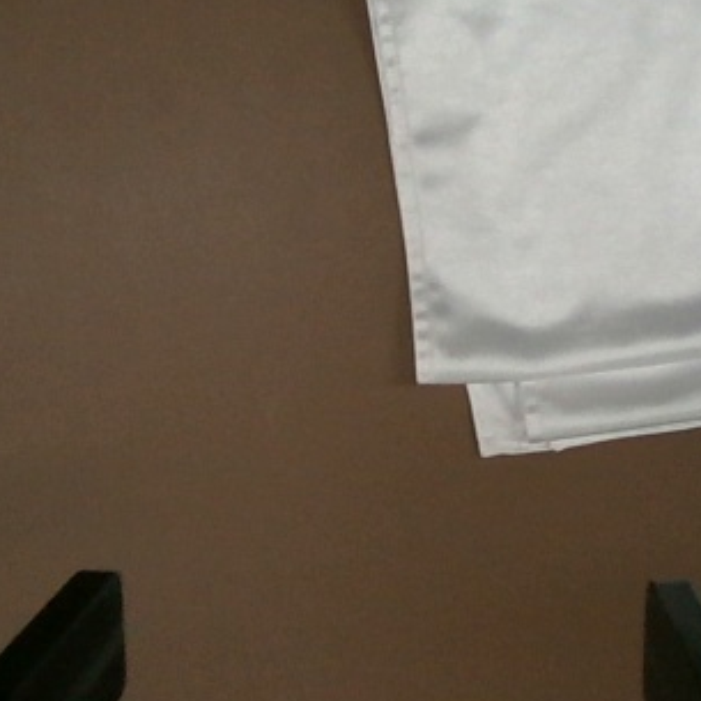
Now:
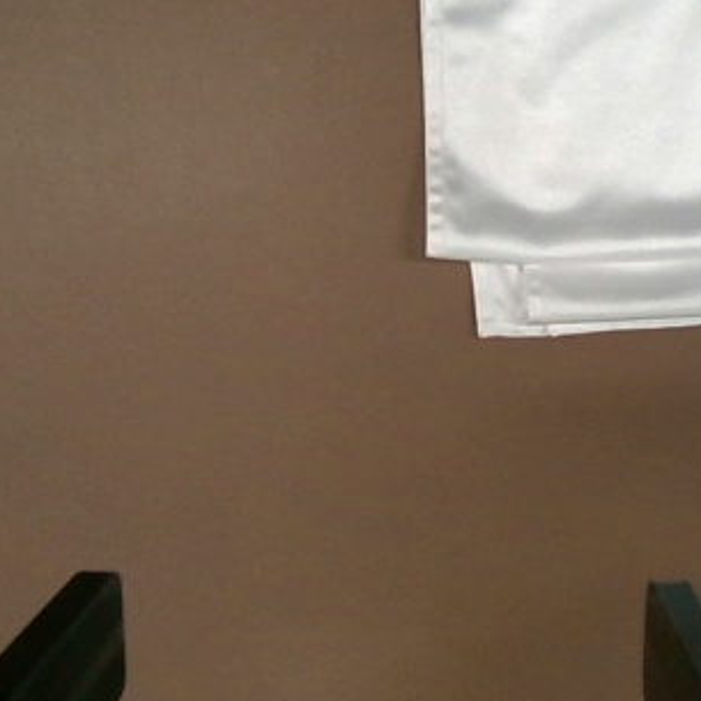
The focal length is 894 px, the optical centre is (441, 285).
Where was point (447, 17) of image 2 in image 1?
[415, 140]
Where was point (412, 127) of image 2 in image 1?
[392, 253]
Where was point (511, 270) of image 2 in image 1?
[507, 387]
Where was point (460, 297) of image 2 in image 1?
[458, 419]
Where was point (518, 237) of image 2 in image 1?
[509, 355]
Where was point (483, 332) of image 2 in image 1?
[486, 451]
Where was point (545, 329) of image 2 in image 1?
[548, 445]
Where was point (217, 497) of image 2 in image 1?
[237, 637]
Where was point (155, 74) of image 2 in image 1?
[136, 227]
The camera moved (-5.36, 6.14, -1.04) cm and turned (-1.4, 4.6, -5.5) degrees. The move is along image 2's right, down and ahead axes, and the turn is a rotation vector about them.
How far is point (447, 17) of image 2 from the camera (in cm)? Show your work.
Match in image 1: (415, 140)
Lens distortion: small
Corrected for the turn = (415, 140) rotated by (1.4, -4.6, 5.5) degrees = (358, 111)
Parallax in y = 111 − 17 = 94 px
Pixels from centre = 111 − 285 = -174 px
Depth = (focal length × move down − pixels from centre × move ahead) ÷ parallax = (894 × 6.14 − (-174) × (-1.04)) ÷ 94 = (5489.16 − 180.96) ÷ 94 = 5308.2 ÷ 94 = 56.5 cm
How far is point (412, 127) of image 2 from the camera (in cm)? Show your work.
Match in image 1: (392, 253)
Lens distortion: small
Corrected for the turn = (392, 253) rotated by (1.4, -4.6, 5.5) degrees = (324, 223)
Parallax in y = 223 − 127 = 96 px
Pixels from centre = 223 − 285 = -62 px
Depth = (focal length × move down − pixels from centre × move ahead) ÷ parallax = (894 × 6.14 − (-62) × (-1.04)) ÷ 96 = (5489.16 − 64.48) ÷ 96 = 5424.68 ÷ 96 = 56.5 cm
